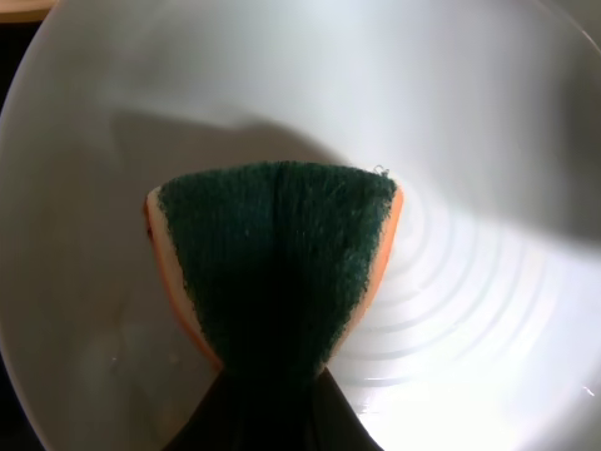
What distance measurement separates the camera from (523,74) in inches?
4.86

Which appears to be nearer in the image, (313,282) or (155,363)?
(313,282)

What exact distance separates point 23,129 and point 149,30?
0.04 m

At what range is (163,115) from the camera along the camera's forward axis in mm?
108

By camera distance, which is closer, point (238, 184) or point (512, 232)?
point (238, 184)

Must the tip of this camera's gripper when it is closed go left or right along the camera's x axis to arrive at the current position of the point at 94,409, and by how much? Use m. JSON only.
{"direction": "left", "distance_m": 0.042}

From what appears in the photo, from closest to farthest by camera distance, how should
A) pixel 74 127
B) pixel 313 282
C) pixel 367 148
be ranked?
pixel 313 282, pixel 74 127, pixel 367 148

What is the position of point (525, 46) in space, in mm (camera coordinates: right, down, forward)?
(66, -52, 123)

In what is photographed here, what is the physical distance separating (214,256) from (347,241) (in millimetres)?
26

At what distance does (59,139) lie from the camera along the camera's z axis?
96mm

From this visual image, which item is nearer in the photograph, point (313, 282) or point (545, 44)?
point (313, 282)

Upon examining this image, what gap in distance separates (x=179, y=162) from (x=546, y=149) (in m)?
0.11

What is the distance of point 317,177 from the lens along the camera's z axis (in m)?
0.08

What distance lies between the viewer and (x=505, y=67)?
0.403ft

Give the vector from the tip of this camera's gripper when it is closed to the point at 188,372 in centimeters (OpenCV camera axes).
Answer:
(-2.1, 0.3, 0.6)

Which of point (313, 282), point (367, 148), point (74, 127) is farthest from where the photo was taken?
point (367, 148)

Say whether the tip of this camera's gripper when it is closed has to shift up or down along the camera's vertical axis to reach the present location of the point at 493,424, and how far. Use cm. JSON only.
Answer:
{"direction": "down", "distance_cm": 2.1}

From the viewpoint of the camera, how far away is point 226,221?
0.08 meters

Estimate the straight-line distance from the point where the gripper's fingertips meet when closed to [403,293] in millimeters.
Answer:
45

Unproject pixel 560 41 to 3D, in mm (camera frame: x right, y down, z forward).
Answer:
(76, -54, 123)

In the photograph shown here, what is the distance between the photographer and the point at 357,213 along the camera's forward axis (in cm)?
8.2

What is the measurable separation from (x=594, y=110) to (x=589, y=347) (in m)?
0.07

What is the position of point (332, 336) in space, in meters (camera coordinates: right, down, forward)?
(0.006, 0.021, 0.076)

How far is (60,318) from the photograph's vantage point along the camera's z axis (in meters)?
0.09

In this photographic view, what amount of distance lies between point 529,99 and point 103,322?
0.13 metres

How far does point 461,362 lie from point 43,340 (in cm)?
11.0

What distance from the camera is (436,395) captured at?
0.12 metres
